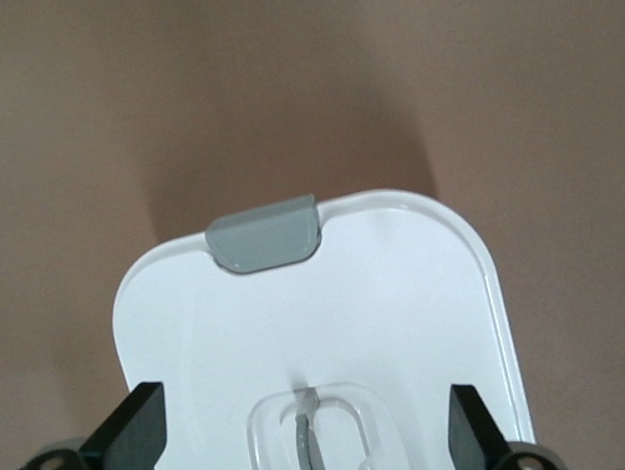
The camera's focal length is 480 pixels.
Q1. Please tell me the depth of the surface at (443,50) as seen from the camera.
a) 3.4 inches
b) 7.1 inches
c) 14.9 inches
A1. c

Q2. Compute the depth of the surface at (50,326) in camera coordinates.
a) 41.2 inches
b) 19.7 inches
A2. b

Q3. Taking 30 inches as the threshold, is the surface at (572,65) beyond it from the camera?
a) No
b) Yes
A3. a

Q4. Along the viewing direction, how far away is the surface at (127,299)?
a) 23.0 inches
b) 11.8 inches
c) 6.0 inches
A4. b

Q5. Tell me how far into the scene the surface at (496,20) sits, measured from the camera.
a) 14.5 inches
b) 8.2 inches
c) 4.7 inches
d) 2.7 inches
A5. a

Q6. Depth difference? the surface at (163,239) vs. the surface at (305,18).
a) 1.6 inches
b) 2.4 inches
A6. b

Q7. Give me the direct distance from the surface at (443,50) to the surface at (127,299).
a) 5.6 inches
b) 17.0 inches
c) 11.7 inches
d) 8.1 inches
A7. c

